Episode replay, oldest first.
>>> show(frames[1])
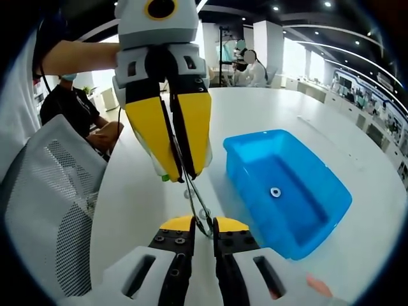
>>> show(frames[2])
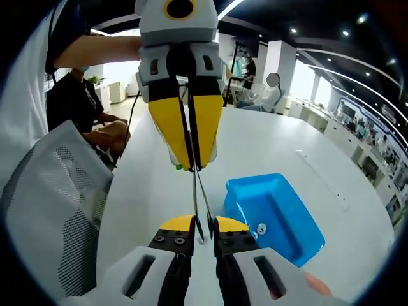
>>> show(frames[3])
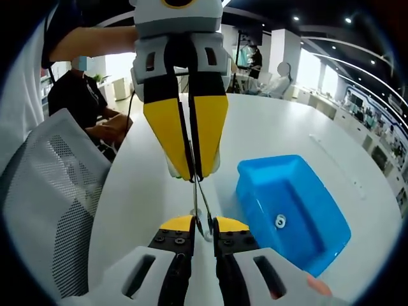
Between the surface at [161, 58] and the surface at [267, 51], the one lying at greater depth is the surface at [267, 51].
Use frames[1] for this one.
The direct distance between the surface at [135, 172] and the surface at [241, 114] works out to 32.4 centimeters.
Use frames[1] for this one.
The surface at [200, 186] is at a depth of 18.6 centimeters.
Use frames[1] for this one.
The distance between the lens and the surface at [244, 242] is 6.7 centimeters.
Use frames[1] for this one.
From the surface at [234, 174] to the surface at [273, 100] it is 52.4 centimeters.
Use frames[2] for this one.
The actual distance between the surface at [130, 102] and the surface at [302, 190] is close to 408.7 centimeters.
